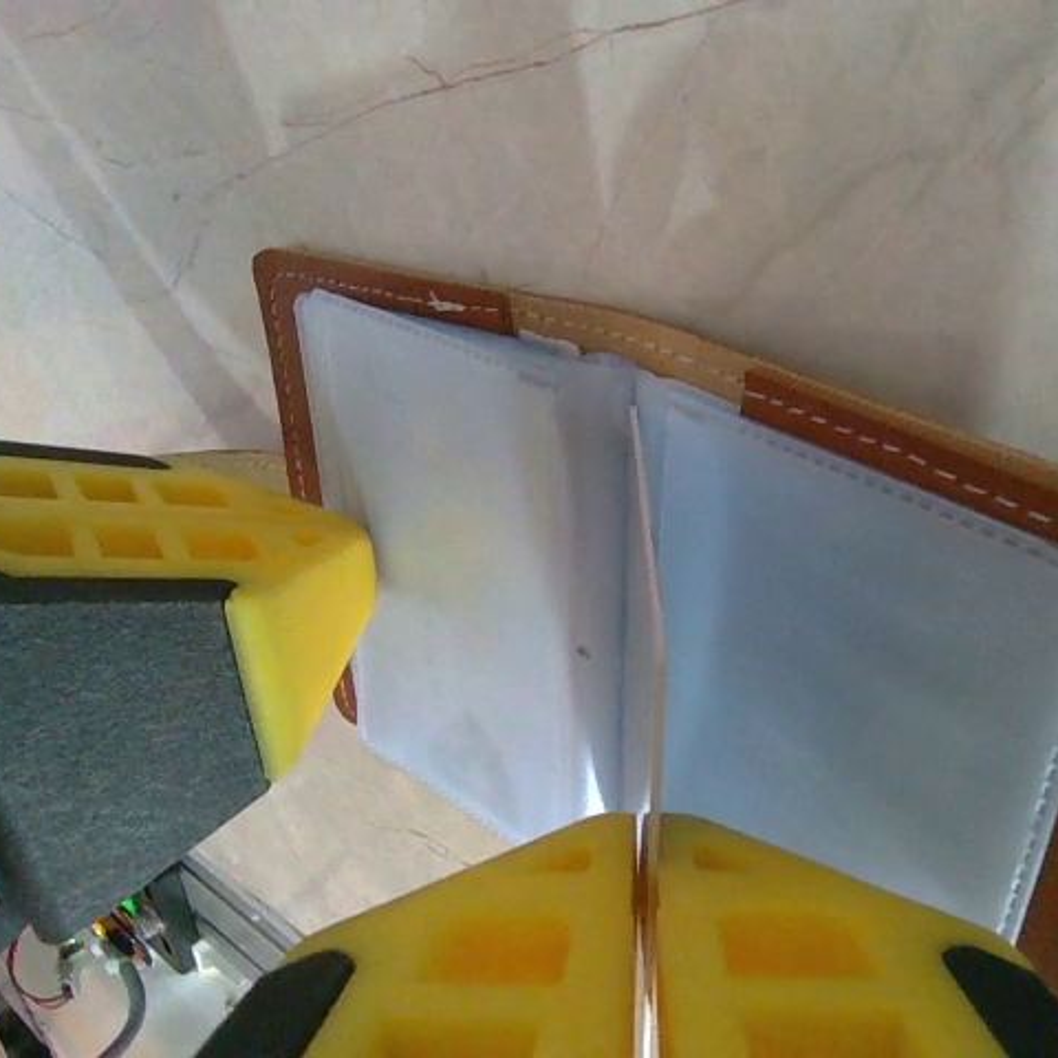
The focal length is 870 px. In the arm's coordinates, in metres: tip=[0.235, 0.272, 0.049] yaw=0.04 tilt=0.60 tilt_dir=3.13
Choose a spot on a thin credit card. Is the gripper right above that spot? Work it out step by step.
Thin credit card: pixel (640, 596)
Where the gripper would land: (758, 727)
Gap right in the picture: about -0.018 m
Gap up in the picture: about 0.015 m
Picture right, in the arm's axes = (cos(yaw), sin(yaw)) = (cos(0.04), sin(0.04)) = (0.999, 0.040)
Picture up, in the arm's axes = (-sin(yaw), cos(yaw)) = (-0.040, 0.999)
Move = gap right * picture right + gap up * picture up = -0.018 * (0.999, 0.040) + 0.015 * (-0.040, 0.999) = (-0.019, 0.014) m
New position = tip + move = (0.235, 0.272) + (-0.019, 0.014) = (0.216, 0.286) m
Length of the move = sqrt((-0.019)^2 + 0.014^2) = 0.024 m
Lined up (within 0.02 m)? 0.024 >= 0.02, so no
